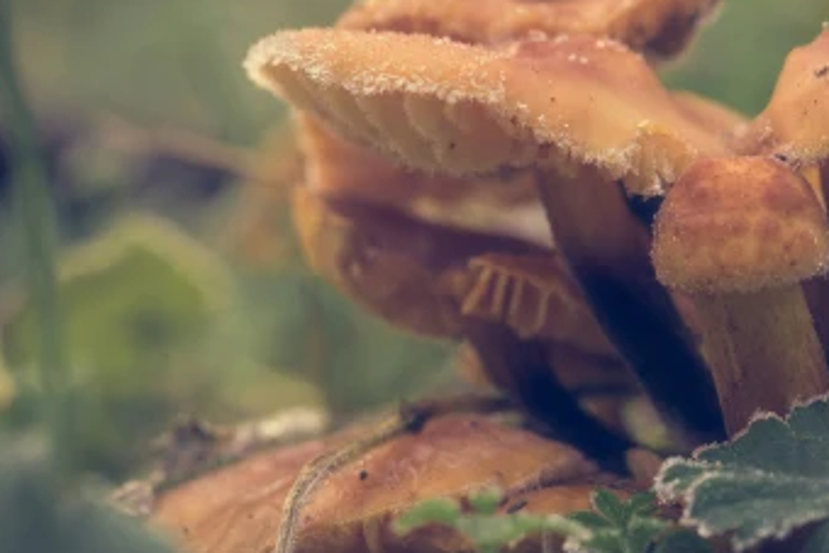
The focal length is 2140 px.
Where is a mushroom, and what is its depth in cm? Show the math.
Location: (540, 132)
Edge pixels: (291, 30), (720, 415)
Apparent size = √((720 - 291)² + (415 - 30)²) = 576 px
Actual size ≈ 5.2 cm
Distance = focal length · actual size / apparent size = 2140 · 5.2 / 576 = 19.3 cm
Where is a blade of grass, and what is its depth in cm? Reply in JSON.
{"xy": [28, 171], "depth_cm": 19.2}
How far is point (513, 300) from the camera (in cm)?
21.2
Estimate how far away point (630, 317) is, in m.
0.211
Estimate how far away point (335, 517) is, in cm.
19.6
